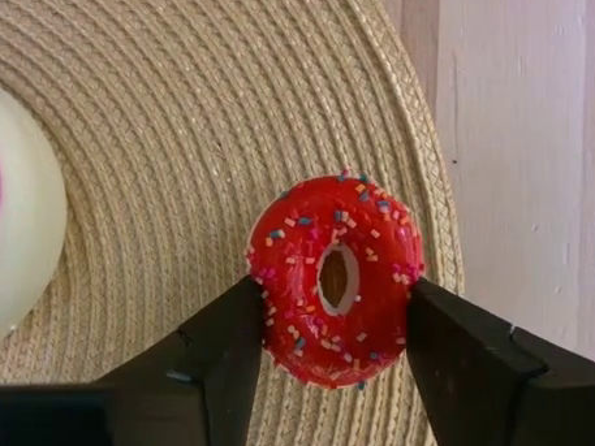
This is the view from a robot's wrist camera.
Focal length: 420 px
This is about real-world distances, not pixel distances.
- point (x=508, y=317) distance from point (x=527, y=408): 66 mm
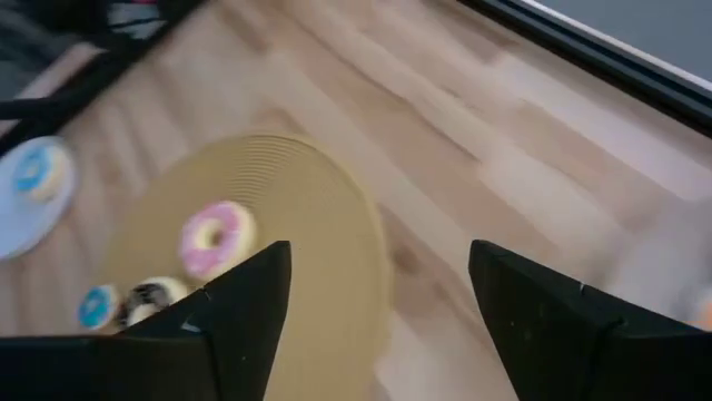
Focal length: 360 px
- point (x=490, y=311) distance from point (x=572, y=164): 252 mm
